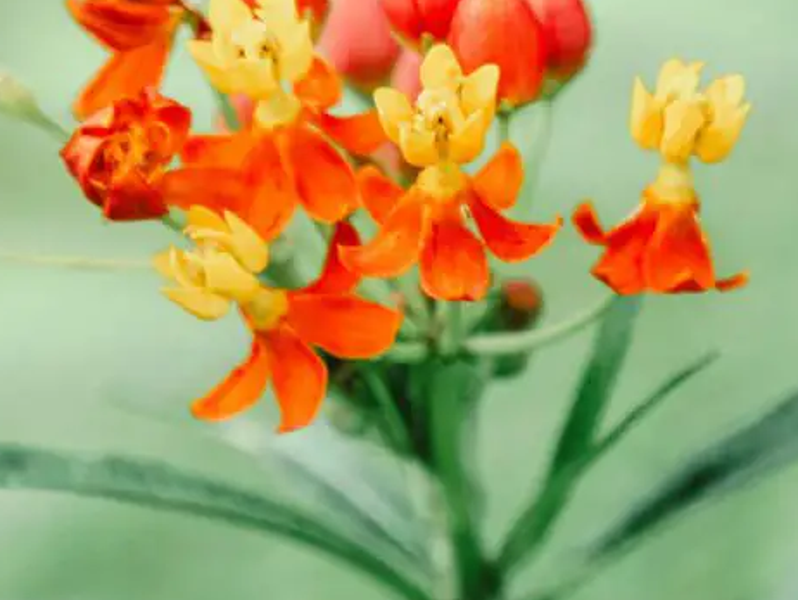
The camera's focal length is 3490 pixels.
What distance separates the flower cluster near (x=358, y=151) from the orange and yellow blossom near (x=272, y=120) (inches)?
0.4
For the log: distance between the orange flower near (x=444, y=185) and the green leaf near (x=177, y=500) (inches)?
1.1
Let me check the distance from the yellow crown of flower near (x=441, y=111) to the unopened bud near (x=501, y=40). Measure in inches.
0.4
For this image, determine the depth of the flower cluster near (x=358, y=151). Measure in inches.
8.3
